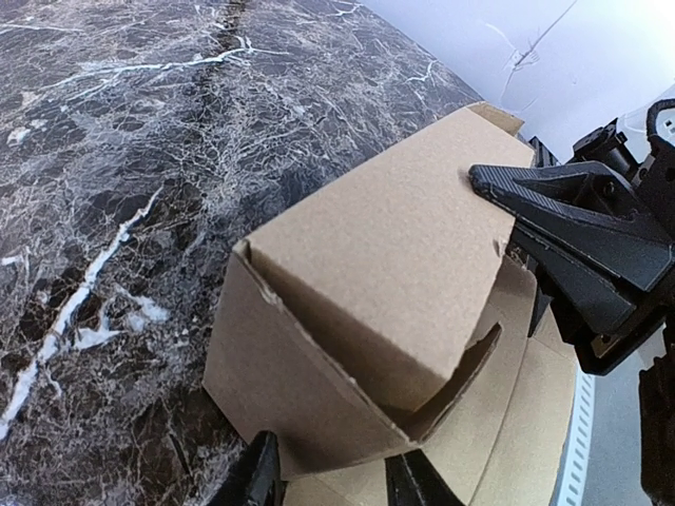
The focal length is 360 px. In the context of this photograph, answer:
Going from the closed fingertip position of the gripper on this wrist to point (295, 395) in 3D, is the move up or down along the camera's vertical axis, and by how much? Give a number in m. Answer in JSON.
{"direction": "up", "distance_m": 0.020}

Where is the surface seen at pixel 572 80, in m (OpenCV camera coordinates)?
(0.459, -0.328, 0.520)

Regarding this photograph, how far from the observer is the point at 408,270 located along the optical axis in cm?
7.6

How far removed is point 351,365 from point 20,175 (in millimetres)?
189

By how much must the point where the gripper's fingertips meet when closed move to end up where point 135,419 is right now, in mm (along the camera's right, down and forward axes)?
(-78, 10, 25)

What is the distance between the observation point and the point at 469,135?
0.15 m

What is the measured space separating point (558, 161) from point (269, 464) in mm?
748

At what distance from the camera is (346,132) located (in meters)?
0.28

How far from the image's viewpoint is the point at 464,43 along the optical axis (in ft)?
1.87

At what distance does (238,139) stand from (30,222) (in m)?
0.14

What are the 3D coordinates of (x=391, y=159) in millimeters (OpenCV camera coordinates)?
(20, -30, 112)

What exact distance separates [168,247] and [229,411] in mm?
83

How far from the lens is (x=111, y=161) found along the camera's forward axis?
0.554 feet

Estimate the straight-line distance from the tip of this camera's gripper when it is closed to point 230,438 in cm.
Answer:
6.2

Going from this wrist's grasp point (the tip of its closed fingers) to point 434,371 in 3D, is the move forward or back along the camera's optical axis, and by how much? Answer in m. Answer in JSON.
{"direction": "back", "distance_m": 0.034}

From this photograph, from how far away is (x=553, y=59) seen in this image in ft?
1.69

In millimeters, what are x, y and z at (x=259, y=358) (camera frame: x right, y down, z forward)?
(-17, 26, 87)

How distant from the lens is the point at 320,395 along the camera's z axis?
7.5 cm

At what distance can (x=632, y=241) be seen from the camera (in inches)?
3.58

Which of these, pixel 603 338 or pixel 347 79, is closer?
pixel 603 338

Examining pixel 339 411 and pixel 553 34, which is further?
pixel 553 34

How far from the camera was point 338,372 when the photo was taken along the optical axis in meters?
0.07

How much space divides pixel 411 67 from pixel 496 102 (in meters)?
0.27

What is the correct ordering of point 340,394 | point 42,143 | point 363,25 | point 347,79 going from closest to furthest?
point 340,394 → point 42,143 → point 347,79 → point 363,25

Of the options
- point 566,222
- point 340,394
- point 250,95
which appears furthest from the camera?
point 250,95

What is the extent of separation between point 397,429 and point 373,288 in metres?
0.03

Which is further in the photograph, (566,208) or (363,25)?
(363,25)
